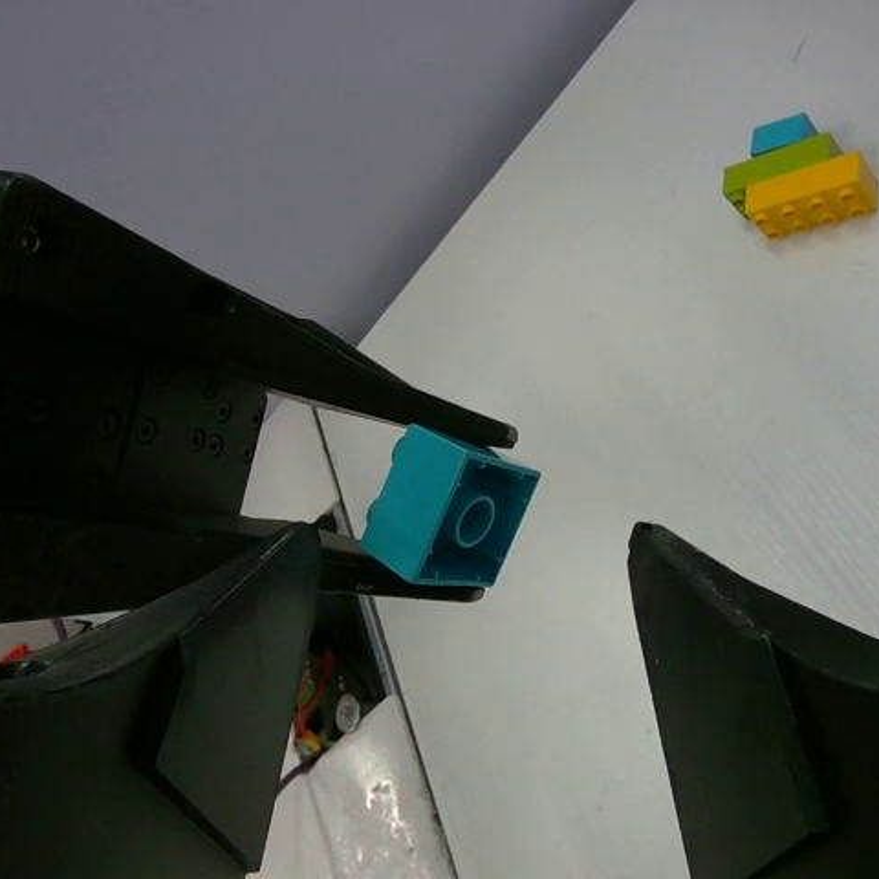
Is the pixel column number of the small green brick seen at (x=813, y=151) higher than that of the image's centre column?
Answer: yes
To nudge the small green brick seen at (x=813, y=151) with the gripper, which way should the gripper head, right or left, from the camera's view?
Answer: right
